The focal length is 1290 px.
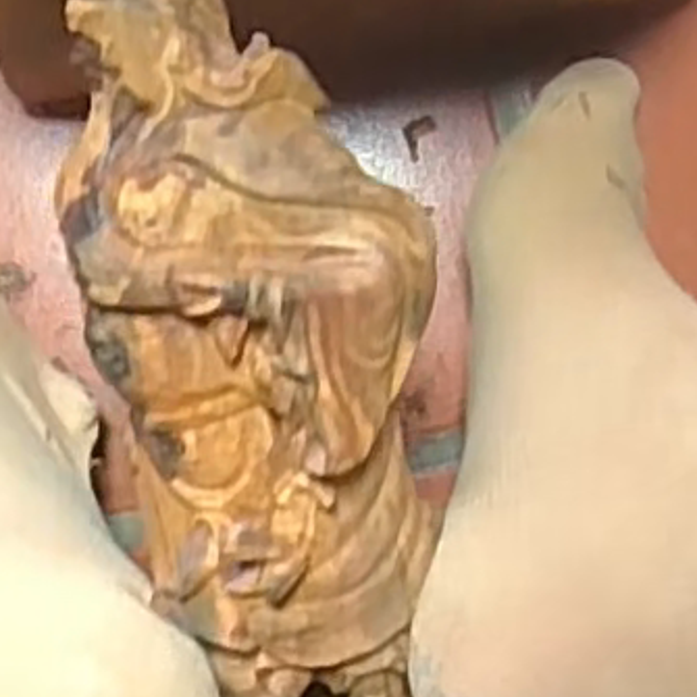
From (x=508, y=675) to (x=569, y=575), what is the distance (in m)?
0.025

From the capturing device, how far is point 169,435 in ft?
0.875

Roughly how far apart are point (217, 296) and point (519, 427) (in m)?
0.091

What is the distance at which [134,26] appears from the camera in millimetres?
253

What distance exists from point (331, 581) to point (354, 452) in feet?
0.117

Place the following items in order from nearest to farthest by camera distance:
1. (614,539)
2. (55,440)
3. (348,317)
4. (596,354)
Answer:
1. (348,317)
2. (614,539)
3. (596,354)
4. (55,440)

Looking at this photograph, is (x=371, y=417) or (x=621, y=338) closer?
(x=371, y=417)

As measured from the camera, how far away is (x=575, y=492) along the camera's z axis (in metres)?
0.281

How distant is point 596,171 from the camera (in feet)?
1.175

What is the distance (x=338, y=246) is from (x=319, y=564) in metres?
0.068

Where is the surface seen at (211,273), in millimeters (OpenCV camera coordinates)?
(-25, -13, 241)

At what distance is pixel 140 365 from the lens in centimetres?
25.5

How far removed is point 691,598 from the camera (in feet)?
0.878

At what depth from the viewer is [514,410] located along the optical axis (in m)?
0.303

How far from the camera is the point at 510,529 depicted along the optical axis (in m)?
0.275

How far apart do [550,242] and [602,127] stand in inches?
2.27

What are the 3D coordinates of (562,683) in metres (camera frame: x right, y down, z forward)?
(0.045, 0.070, 0.263)

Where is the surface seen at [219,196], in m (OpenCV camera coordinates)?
(-0.024, -0.028, 0.249)

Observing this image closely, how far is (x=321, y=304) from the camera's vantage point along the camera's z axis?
0.242 m

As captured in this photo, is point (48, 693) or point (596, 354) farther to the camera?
point (596, 354)

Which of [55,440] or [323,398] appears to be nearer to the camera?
[323,398]

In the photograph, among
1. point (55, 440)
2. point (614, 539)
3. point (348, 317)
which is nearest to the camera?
point (348, 317)

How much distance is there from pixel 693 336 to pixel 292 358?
0.118 metres
